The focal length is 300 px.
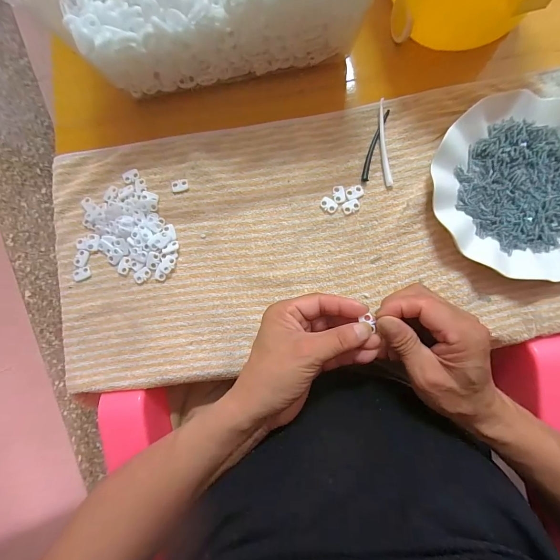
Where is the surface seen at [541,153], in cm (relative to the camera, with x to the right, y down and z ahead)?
(26.7, -12.9, 30.8)

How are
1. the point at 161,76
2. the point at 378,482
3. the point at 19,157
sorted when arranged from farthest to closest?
the point at 19,157 → the point at 161,76 → the point at 378,482

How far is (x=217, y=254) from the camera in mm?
323

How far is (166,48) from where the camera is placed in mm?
272

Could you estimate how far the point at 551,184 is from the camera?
0.999 ft

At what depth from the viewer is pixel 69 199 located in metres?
0.333

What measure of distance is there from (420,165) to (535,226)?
0.127 m

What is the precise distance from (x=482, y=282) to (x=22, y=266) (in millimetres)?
1102

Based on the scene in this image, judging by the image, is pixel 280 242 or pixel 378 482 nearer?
pixel 378 482

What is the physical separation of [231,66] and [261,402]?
0.323 m

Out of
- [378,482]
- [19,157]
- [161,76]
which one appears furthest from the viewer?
[19,157]

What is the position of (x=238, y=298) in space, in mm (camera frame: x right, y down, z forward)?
(-44, 19, 317)

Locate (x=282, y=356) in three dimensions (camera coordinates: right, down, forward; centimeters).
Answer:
(0.2, 6.0, 23.6)

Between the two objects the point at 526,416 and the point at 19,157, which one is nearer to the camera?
the point at 526,416

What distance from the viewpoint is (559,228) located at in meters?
0.298

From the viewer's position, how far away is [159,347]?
314 mm

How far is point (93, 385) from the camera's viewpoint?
1.024ft

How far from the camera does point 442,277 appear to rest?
31.2 centimetres

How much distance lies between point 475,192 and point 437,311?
15.6 centimetres

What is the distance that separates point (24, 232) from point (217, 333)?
0.917 meters

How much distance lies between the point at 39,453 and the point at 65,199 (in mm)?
1459

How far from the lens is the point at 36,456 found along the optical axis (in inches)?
49.30

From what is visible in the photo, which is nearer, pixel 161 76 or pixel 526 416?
pixel 526 416
